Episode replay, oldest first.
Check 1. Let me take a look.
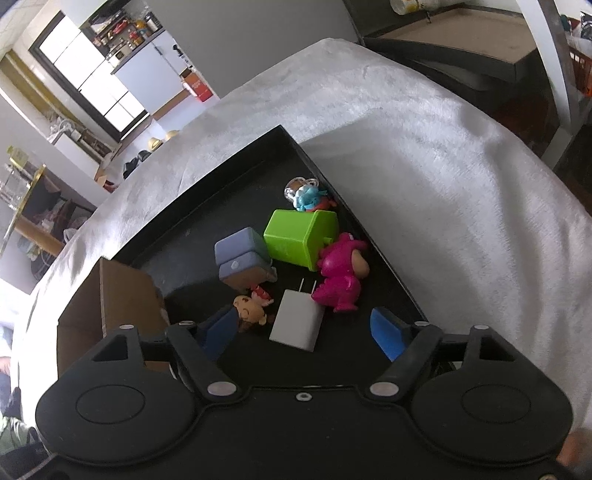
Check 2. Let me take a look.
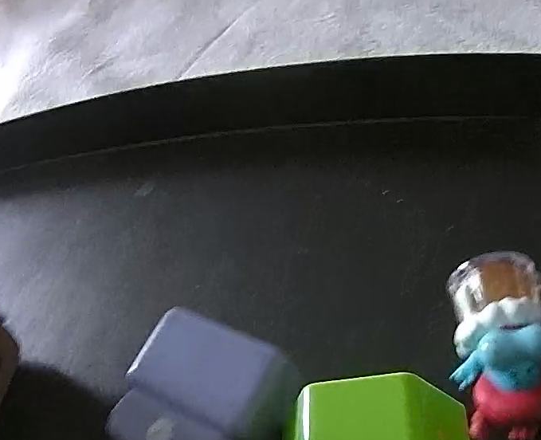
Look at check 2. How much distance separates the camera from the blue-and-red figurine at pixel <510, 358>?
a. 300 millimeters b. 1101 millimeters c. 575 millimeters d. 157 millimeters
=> d
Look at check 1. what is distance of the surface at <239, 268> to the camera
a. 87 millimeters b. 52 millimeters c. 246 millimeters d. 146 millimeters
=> c
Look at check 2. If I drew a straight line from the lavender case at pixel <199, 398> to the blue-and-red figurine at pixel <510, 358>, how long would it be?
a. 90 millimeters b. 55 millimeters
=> a
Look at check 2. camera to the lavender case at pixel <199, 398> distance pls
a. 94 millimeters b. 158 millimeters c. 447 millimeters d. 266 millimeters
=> b
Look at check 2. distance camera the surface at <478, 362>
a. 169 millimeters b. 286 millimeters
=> a
